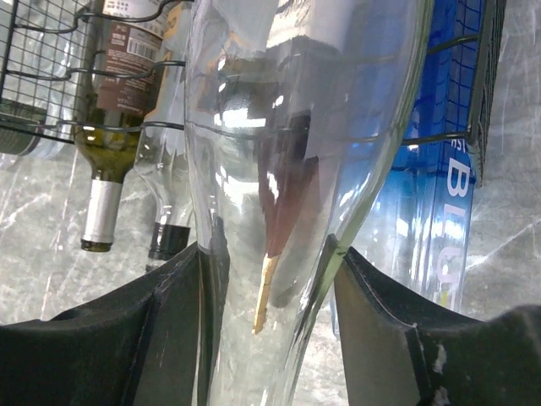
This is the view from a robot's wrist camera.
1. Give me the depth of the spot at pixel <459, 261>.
21.1 cm
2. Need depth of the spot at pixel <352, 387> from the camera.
11.1 cm
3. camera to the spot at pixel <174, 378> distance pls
10.0 cm
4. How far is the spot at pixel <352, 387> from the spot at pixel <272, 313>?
3.3 cm
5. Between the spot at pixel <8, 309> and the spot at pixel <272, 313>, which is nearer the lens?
The spot at pixel <272, 313>
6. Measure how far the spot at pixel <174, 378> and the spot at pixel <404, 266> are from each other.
20.9 cm
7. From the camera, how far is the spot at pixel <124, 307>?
8.0 cm
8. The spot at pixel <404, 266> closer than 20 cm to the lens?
Nope
